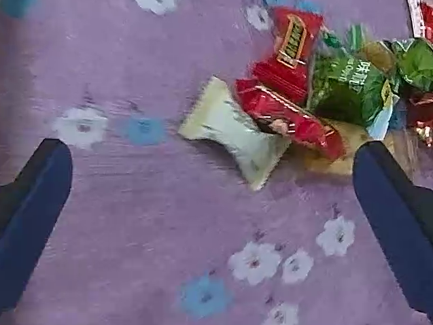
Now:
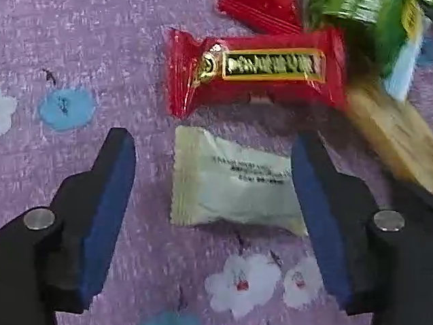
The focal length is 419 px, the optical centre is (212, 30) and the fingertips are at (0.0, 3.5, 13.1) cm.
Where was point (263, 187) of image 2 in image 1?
[276, 195]
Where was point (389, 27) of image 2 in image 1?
[372, 93]
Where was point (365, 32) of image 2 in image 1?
[355, 96]
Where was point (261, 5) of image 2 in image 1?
[283, 74]
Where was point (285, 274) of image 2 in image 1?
[285, 259]
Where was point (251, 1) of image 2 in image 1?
[276, 70]
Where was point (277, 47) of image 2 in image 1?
[293, 104]
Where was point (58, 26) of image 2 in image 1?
[138, 71]
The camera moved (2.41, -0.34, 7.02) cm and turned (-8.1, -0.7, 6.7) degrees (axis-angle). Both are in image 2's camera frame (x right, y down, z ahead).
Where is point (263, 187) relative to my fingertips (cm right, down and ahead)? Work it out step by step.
In image 1: (276, 195)
Lens distortion: too large to triangulate
Depth: about 13.0 cm
Right of the camera: about 1.7 cm
Down from the camera: about 5.1 cm
Offset = (right, down, depth) - fingertips = (1.7, 5.1, 13.0) - (0.0, 3.5, 13.1) = (1.7, 1.6, -0.1) cm
Would closing now pinch that exact spot? maybe
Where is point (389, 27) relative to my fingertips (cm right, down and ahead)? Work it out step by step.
In image 1: (372, 93)
Lens distortion: too large to triangulate
Depth: about 15.3 cm
Right of the camera: about 6.9 cm
Down from the camera: about -0.1 cm
Offset = (right, down, depth) - fingertips = (6.9, -0.1, 15.3) - (0.0, 3.5, 13.1) = (6.9, -3.6, 2.2) cm
Would closing now pinch that exact spot? no
